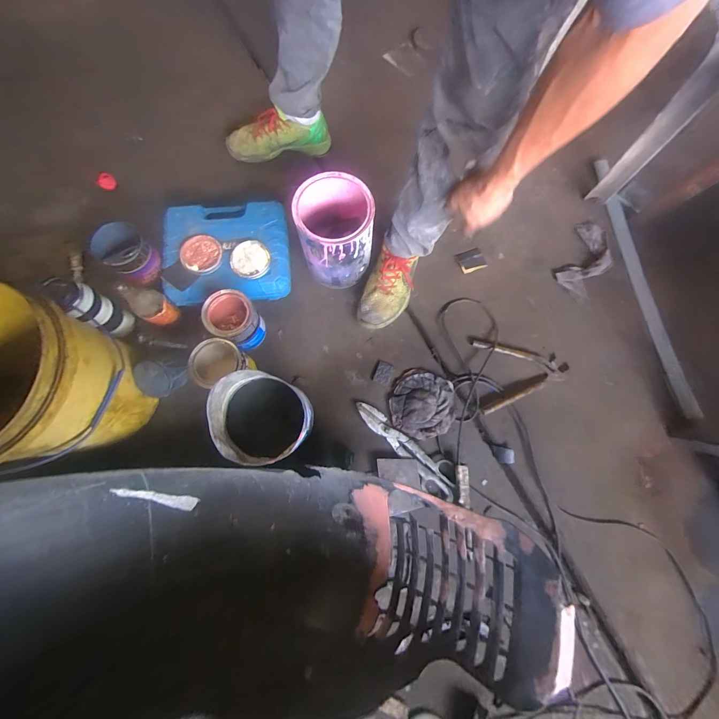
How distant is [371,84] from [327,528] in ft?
4.04

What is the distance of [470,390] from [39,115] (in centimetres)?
146.0

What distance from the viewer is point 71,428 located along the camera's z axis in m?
0.52

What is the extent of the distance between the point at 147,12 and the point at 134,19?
5.2cm

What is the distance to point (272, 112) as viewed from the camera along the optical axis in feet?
2.53

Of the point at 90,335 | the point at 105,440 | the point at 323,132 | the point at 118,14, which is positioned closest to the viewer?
the point at 90,335

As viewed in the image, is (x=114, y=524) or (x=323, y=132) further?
(x=323, y=132)

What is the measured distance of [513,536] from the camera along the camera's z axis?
1.465ft

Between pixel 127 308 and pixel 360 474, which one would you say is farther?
pixel 127 308

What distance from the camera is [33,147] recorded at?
91.1cm

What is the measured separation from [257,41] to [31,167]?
731 millimetres

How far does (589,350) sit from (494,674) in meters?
0.69

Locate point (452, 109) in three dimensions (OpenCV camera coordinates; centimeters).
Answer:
(12.1, -32.3, 41.5)

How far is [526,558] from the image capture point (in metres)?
0.43

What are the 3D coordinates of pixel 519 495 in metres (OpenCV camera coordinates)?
(0.351, 0.297, 0.705)

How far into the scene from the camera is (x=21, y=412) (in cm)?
42.1

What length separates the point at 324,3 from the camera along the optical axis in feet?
1.74

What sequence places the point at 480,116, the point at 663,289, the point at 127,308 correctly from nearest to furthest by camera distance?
the point at 480,116
the point at 127,308
the point at 663,289

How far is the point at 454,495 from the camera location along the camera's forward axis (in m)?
0.68

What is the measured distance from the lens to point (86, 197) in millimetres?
894

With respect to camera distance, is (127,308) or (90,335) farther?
(127,308)

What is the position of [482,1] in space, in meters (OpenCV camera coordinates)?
(0.123, -0.358, 0.322)

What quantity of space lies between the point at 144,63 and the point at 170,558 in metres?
1.49
